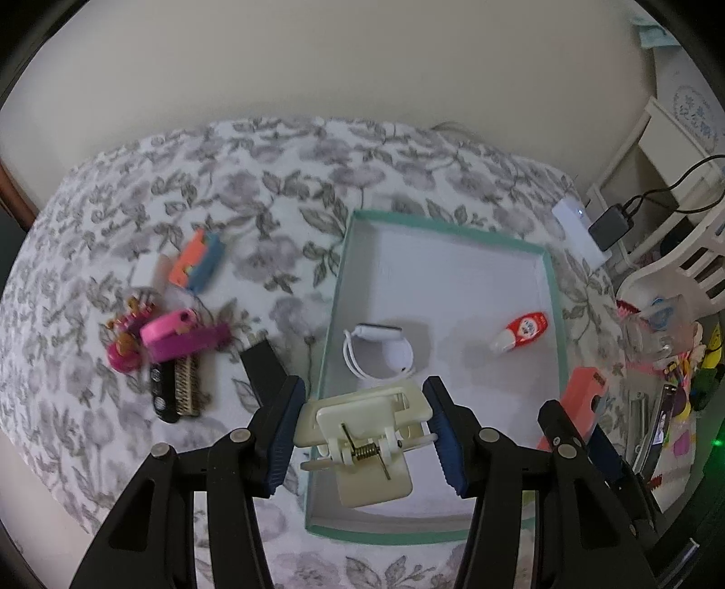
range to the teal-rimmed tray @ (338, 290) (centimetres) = 25.1
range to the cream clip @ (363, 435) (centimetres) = 8.9
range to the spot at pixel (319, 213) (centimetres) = 30.3
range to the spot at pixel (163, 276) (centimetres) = 24.9
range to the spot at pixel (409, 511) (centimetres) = 19.2
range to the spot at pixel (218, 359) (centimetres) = 23.5
